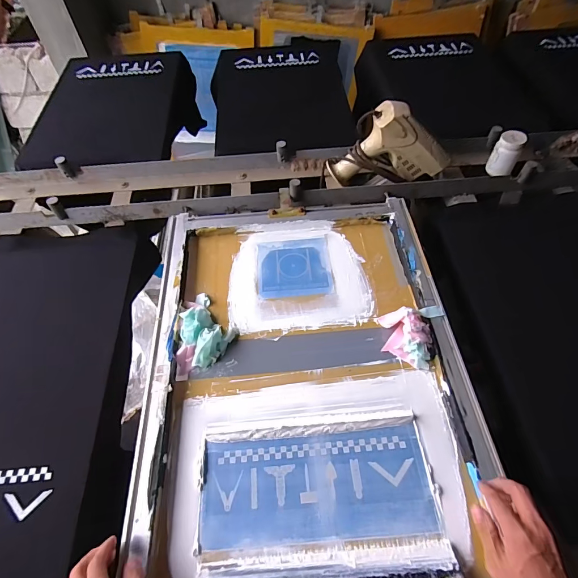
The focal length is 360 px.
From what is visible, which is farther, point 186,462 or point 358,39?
point 358,39

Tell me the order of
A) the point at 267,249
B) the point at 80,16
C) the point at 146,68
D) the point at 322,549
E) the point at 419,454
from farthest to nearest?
the point at 80,16 → the point at 146,68 → the point at 267,249 → the point at 419,454 → the point at 322,549

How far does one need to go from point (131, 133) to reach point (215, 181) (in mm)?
389

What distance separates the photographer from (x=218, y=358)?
25.93 inches

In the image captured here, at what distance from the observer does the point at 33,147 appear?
1.108 m

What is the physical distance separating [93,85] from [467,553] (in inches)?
64.29

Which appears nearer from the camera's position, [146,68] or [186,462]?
[186,462]

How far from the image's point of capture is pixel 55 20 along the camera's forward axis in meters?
1.589

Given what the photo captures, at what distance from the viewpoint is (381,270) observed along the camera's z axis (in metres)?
0.766

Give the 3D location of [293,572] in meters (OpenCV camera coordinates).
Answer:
(0.005, 0.365, 0.469)

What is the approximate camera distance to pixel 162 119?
3.757 feet

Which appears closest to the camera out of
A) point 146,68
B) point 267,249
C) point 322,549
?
point 322,549

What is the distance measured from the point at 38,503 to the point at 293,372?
0.438 meters

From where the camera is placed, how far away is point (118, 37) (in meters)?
1.952

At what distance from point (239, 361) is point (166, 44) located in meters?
1.965

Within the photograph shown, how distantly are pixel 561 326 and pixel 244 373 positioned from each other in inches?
44.38

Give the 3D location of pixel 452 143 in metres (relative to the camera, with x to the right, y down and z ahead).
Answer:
(0.654, -0.584, 1.456)

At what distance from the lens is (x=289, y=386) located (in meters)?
0.626

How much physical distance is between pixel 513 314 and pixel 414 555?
3.360 feet

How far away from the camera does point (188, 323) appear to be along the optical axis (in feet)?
2.186

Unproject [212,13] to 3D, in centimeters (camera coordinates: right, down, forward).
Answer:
(-41.4, -149.9, 197.8)

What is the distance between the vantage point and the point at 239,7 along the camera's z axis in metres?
2.077
